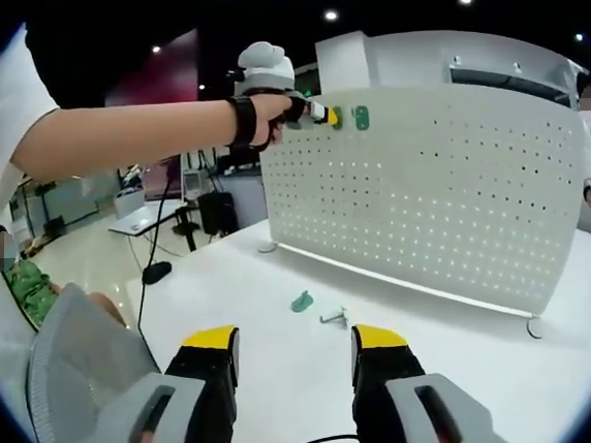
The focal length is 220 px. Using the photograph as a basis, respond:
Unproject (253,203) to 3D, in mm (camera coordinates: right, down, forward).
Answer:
(-488, -206, 2520)

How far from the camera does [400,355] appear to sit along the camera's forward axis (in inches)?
2.69

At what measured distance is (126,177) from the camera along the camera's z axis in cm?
371.3

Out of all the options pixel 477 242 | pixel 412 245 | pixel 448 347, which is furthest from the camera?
pixel 412 245

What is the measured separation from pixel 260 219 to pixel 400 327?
2326mm

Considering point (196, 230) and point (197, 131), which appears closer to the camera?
point (197, 131)

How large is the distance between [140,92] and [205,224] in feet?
7.914

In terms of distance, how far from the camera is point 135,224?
64.5 cm

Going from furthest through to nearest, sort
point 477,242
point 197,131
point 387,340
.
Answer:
point 477,242
point 197,131
point 387,340

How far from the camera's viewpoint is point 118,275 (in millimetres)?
1938

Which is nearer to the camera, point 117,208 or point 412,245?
point 412,245

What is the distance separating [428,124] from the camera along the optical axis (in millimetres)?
270

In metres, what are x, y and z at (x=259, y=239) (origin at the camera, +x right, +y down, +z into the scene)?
(-0.113, 0.056, 0.686)

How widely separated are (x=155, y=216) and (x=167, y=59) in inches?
23.41

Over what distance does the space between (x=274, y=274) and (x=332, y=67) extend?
2.869 meters

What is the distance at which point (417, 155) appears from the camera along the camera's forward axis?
0.301 metres

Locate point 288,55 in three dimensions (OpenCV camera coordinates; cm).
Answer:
(-11.7, -296.8, 306.3)

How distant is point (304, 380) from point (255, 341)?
10.7 centimetres

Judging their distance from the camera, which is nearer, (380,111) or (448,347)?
(448,347)

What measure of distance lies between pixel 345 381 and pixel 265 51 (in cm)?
43.7

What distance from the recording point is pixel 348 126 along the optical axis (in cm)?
36.7

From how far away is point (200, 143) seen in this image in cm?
19.9

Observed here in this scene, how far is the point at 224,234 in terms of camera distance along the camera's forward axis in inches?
104.96
